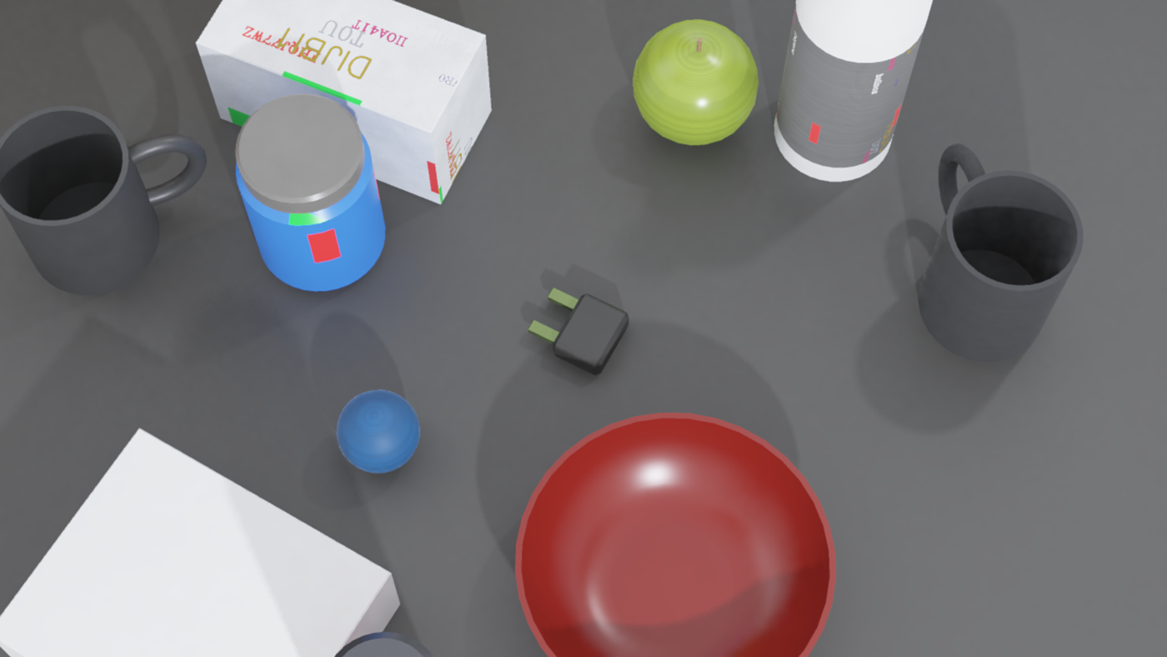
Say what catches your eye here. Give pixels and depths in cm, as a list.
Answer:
- mug (1002, 247): 102.5 cm
- bowl (674, 546): 95.9 cm

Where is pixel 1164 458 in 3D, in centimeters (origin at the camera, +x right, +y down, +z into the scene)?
(30.4, 6.8, 98.4)

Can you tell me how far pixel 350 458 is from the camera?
0.956 meters

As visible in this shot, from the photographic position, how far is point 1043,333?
101.5cm

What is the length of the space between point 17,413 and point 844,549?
1.443 feet

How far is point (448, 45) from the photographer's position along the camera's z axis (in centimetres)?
100.1

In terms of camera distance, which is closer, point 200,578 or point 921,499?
point 200,578

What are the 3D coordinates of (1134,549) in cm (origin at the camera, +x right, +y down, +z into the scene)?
(28.3, 11.3, 96.3)

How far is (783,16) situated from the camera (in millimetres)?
1102

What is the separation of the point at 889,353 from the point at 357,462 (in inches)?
11.43

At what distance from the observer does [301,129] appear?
0.951m

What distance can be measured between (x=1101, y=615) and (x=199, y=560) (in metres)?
0.450

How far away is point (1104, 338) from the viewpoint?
3.326 feet

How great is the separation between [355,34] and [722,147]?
0.710 ft

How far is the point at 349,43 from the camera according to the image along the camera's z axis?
100.1 centimetres

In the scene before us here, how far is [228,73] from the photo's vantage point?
101.7 cm

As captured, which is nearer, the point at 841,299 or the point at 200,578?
the point at 200,578
